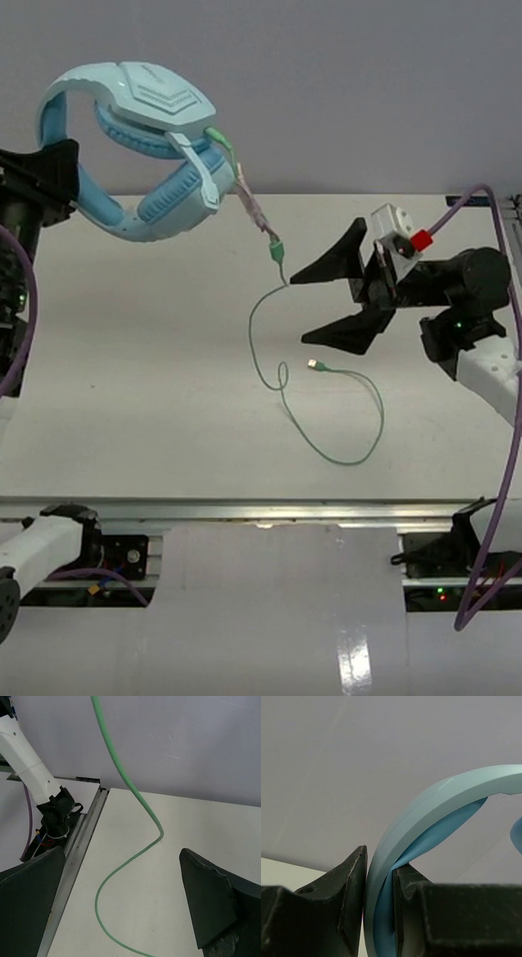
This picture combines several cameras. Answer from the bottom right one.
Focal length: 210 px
Estimate depth: the surface at <470, 851>. Report lengths in inches. Just the number.
37.2
Which object, the surface at <339, 712> or the surface at <390, 857>, has more distance to the camera?
surface at <339, 712>
Depth reading at the surface at <499, 831> in inches? Just the number.
35.7
Tell me the distance from the viewpoint to the surface at <487, 845>. Report lengths in inches. Just the number.
37.4
What's the range from the camera to the surface at <315, 791> in inches? Just the number.
23.7
depth of the surface at <465, 879>
Report lengths in inches. Just the number.
40.2
